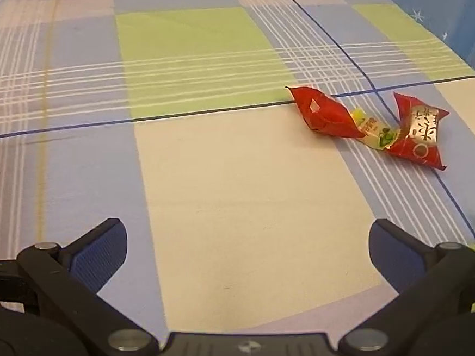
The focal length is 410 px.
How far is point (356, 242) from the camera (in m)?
0.247
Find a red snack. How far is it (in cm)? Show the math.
Pixel: (324, 113)
Edges: (293, 96), (360, 137)
Apparent size = √((360 - 293)² + (137 - 96)²) = 79 px
Actual size ≈ 6.3 cm
Distance from the camera = focal length · actual size / apparent size = 410 · 6.3 / 79 = 32.7 cm
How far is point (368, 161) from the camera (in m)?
0.303
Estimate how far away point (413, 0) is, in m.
0.794
